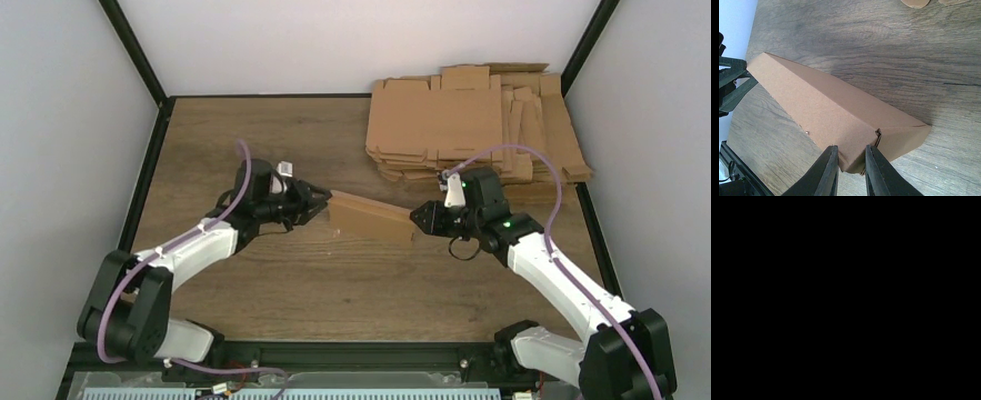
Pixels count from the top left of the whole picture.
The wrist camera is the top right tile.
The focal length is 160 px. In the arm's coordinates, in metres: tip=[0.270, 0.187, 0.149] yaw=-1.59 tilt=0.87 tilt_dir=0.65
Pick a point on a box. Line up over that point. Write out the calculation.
Box: at (834, 106)
Where the gripper would land: (851, 155)
Error right in the image: about -0.019 m
Error up in the image: about 0.032 m
Image right, in the arm's axes = (cos(yaw), sin(yaw)) = (cos(-1.59), sin(-1.59)) = (-0.019, -1.000)
Image up, in the arm's axes = (-sin(yaw), cos(yaw)) = (1.000, -0.019)
Move = error right * image right + error up * image up = -0.019 * (-0.019, -1.000) + 0.032 * (1.000, -0.019) = (0.032, 0.018) m
Target = tip + move = (0.270, 0.187) + (0.032, 0.018) = (0.302, 0.205) m
Distance to move = sqrt(0.032^2 + 0.018^2) = 0.037 m
Lined up already (within 0.02 m)? 0.037 >= 0.02, so no
